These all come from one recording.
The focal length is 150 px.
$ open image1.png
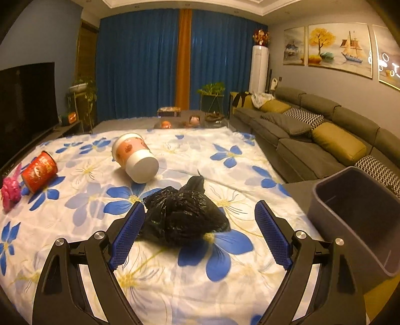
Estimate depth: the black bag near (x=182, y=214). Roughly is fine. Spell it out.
Fourteen centimetres
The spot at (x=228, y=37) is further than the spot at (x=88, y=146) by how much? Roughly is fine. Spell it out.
Two hundred centimetres
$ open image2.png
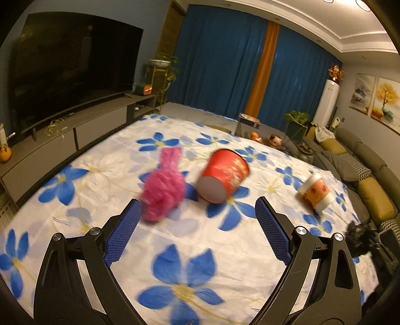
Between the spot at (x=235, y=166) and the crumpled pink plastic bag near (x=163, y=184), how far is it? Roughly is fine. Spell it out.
Twelve centimetres
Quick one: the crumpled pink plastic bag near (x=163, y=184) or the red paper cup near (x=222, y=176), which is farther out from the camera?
The red paper cup
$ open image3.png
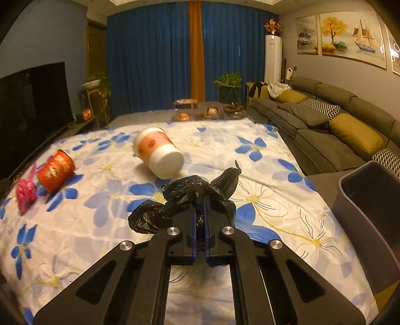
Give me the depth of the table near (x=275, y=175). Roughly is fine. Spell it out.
Twenty-six centimetres
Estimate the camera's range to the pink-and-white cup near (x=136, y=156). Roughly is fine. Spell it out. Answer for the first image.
Twenty-three centimetres
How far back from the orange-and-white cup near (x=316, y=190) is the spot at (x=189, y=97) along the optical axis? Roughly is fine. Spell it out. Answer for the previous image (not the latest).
Two hundred eighty-two centimetres
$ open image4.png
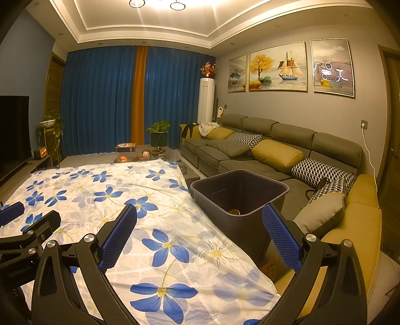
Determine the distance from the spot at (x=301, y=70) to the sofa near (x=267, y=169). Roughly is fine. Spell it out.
One hundred fifty-one centimetres
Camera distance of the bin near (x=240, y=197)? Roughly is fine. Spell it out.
Fifty-seven centimetres
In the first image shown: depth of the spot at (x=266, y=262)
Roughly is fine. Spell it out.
Fourteen centimetres
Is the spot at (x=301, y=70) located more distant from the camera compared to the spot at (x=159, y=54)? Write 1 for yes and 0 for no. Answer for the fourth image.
0
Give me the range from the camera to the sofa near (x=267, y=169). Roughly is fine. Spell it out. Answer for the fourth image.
One hundred fifty-six centimetres
